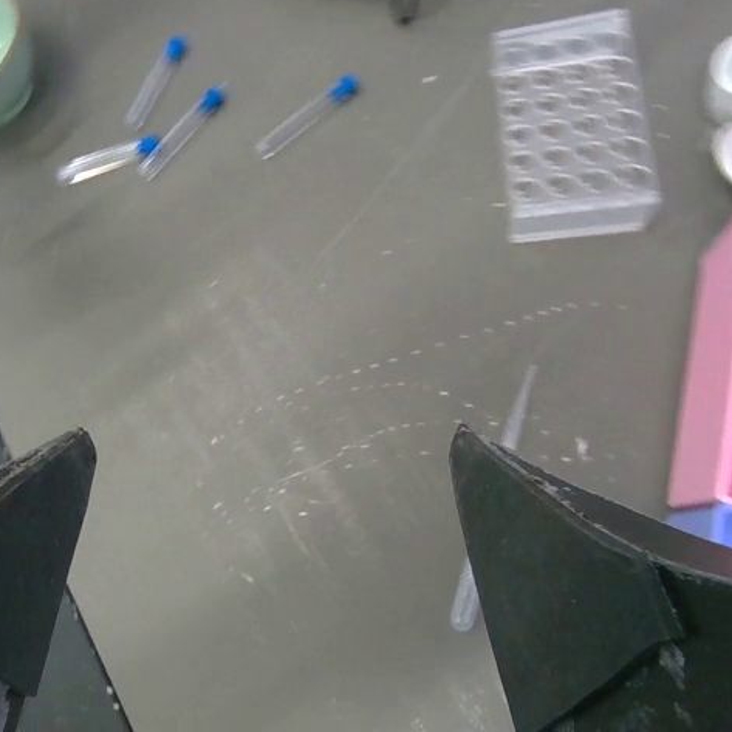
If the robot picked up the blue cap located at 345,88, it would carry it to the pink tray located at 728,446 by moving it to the right in the frame.
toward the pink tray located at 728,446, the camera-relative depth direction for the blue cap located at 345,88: closer
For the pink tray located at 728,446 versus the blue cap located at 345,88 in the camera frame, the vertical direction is down.
